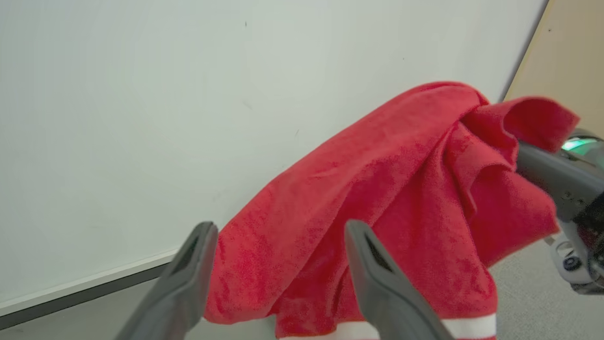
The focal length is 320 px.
1. What depth would a depth sensor at the camera report for pixel <467, 205> (millimetres)?
Its depth is about 138 mm.
2. In this photo, does the clothing near <390, 173> lie less than 80 mm from the point the shot was taken from? Answer yes or no.
no
3. Can you tell how far pixel <414, 60> is from the camera (millimetres)?
Pixel <414, 60> sits about 1087 mm away.
4. Would you say pixel <93, 126> is behind pixel <407, 212>, depth-wise, from the camera's view? Answer yes or no.
yes
5. between pixel <49, 41> and pixel <289, 13> which is further from camera
Pixel <289, 13>, by depth.
